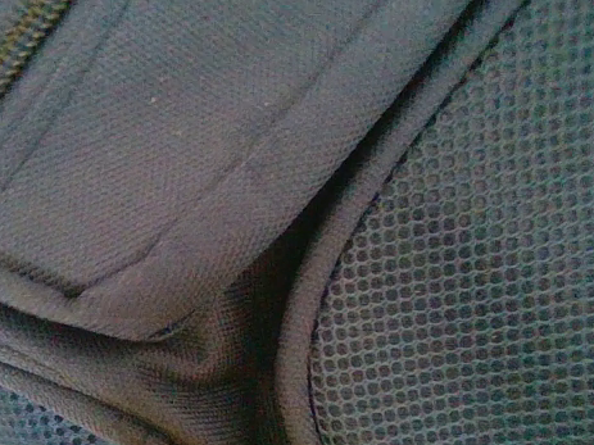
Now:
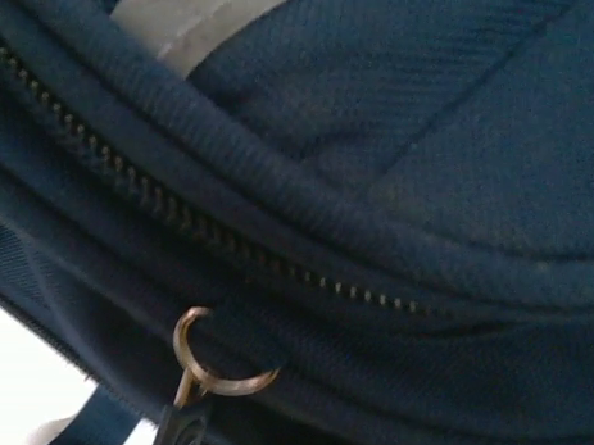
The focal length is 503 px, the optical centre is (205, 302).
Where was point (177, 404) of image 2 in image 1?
moved
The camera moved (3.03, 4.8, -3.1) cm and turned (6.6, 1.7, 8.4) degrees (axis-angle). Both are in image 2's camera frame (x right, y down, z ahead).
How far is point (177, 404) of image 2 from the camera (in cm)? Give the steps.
Same point in image 1: it moved, so can't triangulate
Estimated depth ≈ 8.0 cm
